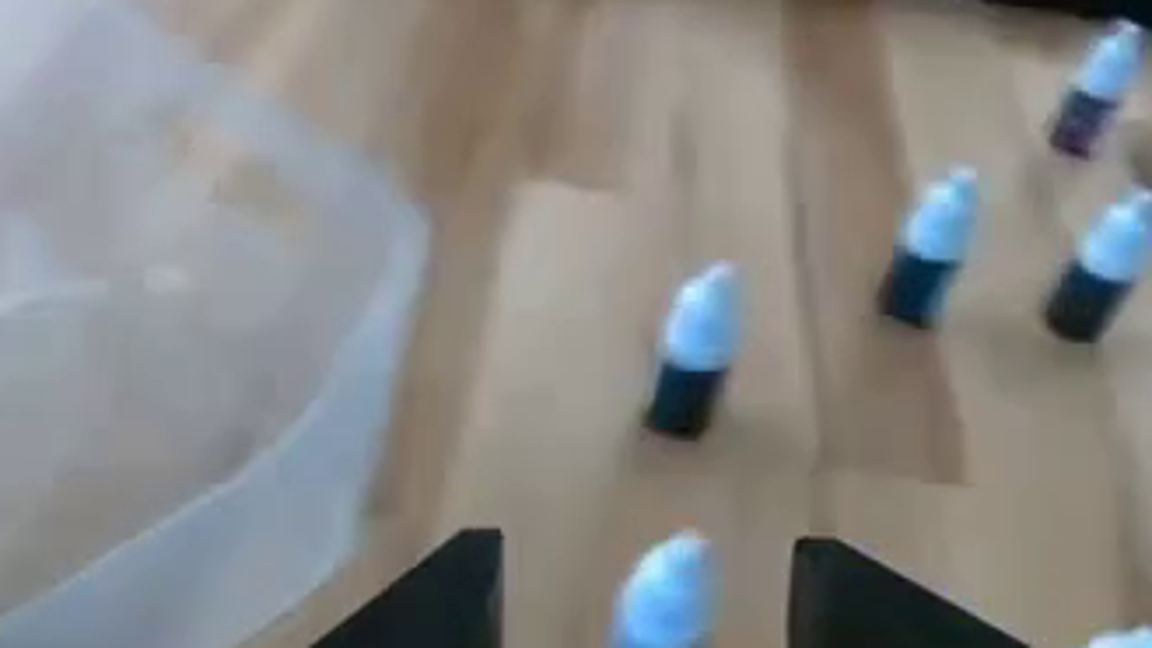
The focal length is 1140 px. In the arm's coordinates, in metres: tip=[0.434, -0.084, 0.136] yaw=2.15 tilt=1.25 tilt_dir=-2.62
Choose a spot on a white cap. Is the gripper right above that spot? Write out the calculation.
White cap: at (709, 299)
Spot straight below the gripper: below the image
Error right in the image ≈ 0.037 m
Error up in the image ≈ 0.162 m
Image right, in the arm's axes = (cos(yaw), sin(yaw)) = (cos(2.15), sin(2.15)) = (-0.547, 0.837)
Image up, in the arm's axes = (-sin(yaw), cos(yaw)) = (-0.837, -0.547)
Move = error right × image right + error up × image up = 0.037 × (-0.547, 0.837) + 0.162 × (-0.837, -0.547) = (-0.156, -0.058) m
Goal = tip + move = (0.434, -0.084) + (-0.156, -0.058) = (0.278, -0.142) m
Length of the move = √((-0.156)² + (-0.058)²) = 0.166 m
Lined up (within 0.02 m)? 0.166 ≥ 0.02, so no
